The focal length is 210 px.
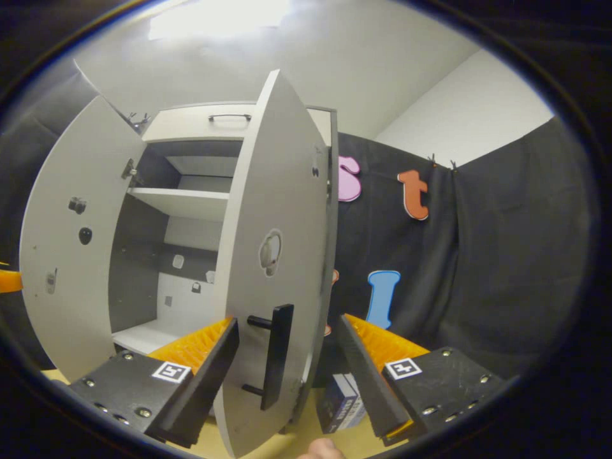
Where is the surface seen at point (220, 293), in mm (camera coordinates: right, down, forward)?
(-63, 54, 136)

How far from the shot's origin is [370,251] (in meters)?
0.83

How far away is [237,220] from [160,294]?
2.108 feet

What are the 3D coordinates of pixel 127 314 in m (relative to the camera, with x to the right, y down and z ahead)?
(-0.481, 0.266, 0.354)

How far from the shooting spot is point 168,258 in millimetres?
575

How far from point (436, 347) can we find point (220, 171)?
1.39 meters

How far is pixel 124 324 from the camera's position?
1.083 feet

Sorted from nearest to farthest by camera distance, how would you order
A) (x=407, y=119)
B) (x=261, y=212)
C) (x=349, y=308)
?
1. (x=261, y=212)
2. (x=349, y=308)
3. (x=407, y=119)

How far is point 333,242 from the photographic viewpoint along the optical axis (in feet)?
1.29

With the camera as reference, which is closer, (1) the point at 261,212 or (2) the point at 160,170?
(1) the point at 261,212

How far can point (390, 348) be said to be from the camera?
89mm

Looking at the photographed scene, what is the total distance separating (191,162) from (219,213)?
225 mm

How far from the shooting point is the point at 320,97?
1.41 m

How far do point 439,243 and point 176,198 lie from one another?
107.6cm

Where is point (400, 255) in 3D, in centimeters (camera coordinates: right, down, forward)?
(42.9, 12.8, 84.8)

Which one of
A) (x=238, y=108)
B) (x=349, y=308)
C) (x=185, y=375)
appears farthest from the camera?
(x=349, y=308)

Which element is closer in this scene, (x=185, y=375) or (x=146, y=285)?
(x=185, y=375)

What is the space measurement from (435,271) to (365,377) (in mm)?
975

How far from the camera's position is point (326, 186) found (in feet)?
1.34

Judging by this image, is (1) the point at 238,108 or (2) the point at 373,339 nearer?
(2) the point at 373,339

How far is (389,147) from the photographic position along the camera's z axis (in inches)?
37.77

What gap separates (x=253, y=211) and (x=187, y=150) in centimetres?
46.0

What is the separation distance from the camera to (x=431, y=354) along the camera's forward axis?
68 mm
